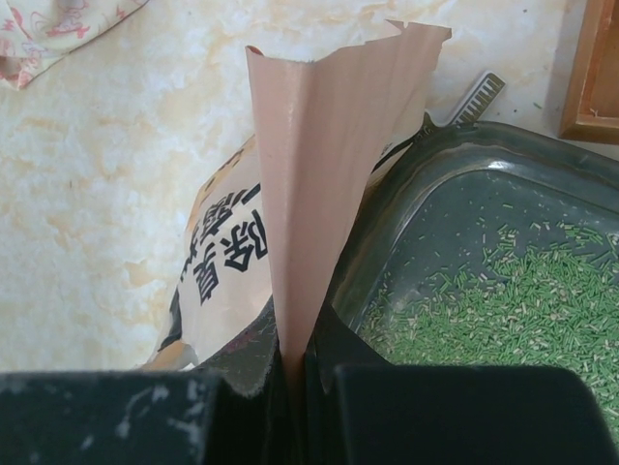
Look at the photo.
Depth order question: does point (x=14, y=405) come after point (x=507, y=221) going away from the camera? No
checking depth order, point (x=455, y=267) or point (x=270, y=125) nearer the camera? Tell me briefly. point (x=270, y=125)
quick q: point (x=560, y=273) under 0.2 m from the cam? No
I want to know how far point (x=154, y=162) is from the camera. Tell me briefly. 0.433 m, roughly.
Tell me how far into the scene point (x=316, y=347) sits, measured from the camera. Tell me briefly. Approximately 0.089 m.
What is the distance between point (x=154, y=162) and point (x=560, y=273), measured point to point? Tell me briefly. Just about 0.384 m.
